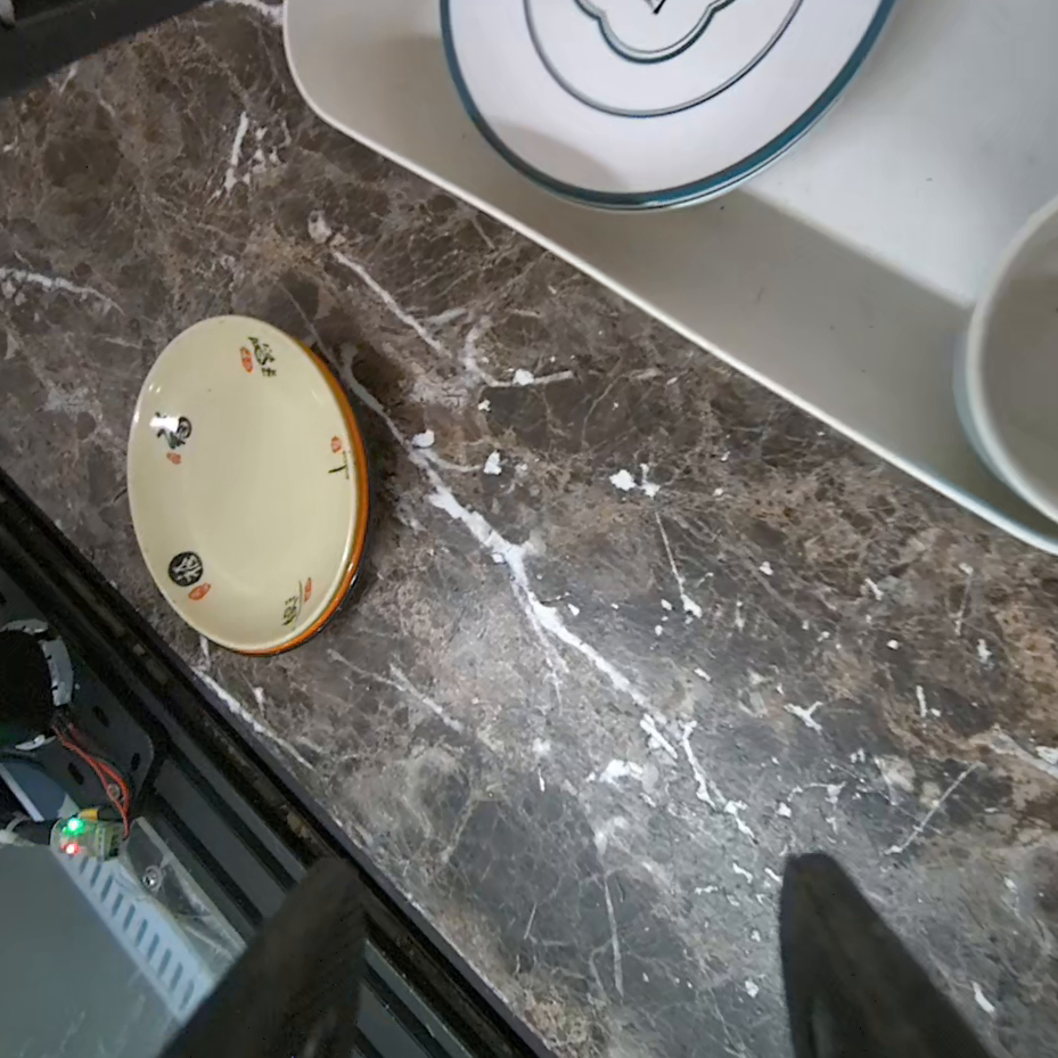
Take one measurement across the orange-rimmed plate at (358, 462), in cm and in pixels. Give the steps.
True size ≈ 15.3 cm
Edge pixels: (248, 317), (248, 654)
Size in pixels = 654 - 317 = 337 px
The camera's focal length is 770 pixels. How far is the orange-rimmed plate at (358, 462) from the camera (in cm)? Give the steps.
Depth = focal length × true size / size in pixels = 770 × 15.3 / 337 = 35.0 cm
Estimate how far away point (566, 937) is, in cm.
33.2
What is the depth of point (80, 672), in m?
0.44
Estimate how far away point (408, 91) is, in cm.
35.3
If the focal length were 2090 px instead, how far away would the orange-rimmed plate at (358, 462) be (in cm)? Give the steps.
Depth = focal length × true size / size in pixels = 2090 × 15.3 / 337 = 94.9 cm
